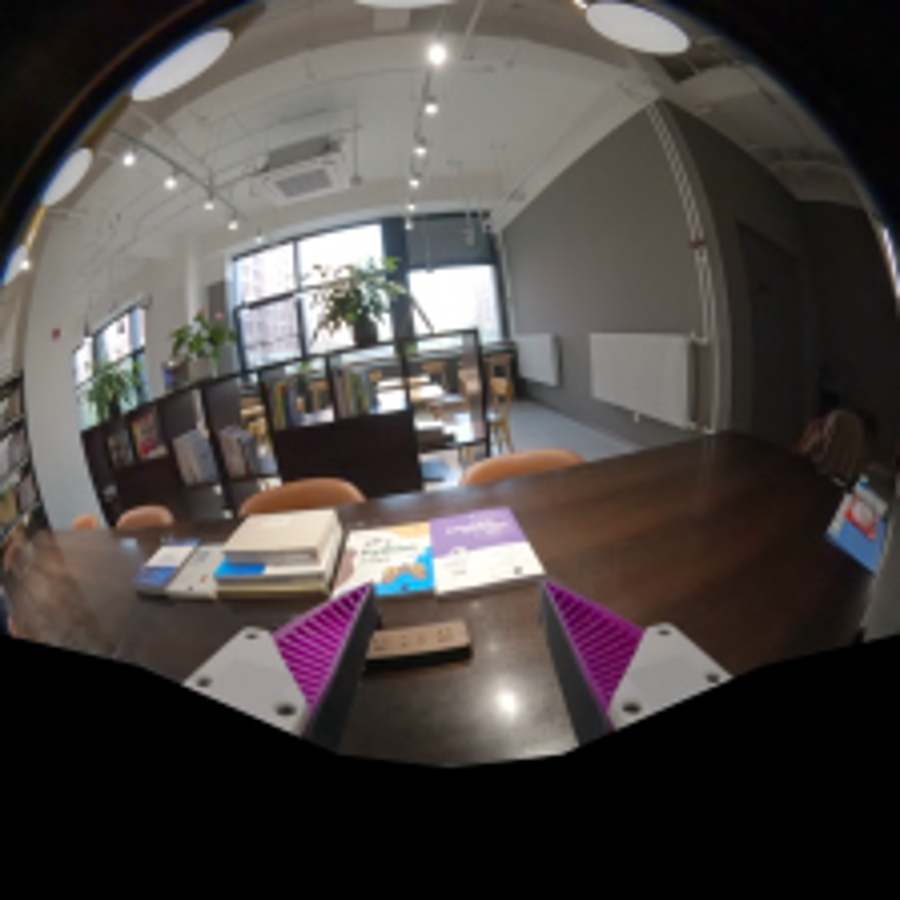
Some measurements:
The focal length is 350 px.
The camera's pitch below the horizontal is 18°.
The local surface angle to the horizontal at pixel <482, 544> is 0°.
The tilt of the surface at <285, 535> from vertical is 89°.
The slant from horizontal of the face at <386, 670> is 0°.
